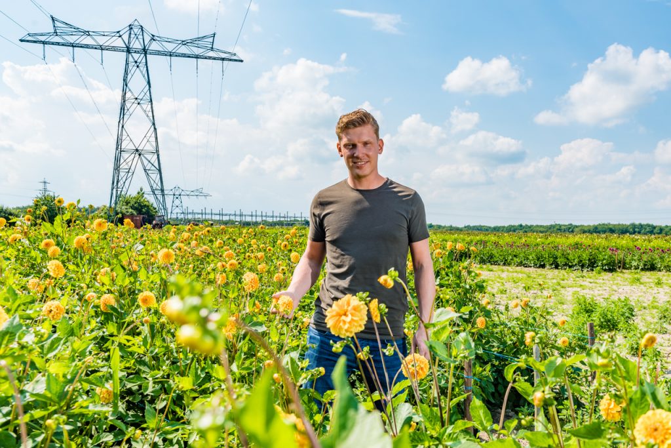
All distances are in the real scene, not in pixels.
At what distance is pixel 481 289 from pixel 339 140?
2.27 m

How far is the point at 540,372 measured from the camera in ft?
2.17

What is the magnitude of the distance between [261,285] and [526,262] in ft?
56.0

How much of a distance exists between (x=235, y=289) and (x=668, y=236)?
3479 cm

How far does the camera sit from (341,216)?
2037 millimetres

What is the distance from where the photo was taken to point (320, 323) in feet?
6.64

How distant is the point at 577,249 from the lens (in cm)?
1736

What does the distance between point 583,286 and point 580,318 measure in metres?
6.13

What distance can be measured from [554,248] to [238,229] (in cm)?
1537

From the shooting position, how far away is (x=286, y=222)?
36.4 meters

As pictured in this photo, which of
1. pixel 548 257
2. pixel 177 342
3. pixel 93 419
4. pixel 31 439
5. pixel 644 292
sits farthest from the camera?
pixel 548 257

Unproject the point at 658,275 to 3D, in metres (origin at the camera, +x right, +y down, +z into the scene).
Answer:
(10.17, 1.63, 13.68)

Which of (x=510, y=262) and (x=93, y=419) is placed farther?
(x=510, y=262)

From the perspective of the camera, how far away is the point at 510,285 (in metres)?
11.0

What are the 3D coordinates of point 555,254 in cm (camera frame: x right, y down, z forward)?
(859, 117, 1694)

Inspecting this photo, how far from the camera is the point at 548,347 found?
3422mm

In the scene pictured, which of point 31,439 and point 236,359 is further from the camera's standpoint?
point 236,359

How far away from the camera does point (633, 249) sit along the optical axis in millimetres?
16719

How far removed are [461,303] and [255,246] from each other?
1971mm

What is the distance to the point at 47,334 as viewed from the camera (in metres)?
1.03

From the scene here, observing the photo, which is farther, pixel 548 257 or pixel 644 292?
pixel 548 257

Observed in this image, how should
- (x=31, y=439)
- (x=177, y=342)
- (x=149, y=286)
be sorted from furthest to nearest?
(x=149, y=286), (x=177, y=342), (x=31, y=439)

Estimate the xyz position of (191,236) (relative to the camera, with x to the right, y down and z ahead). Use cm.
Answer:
(-145, 12, 435)
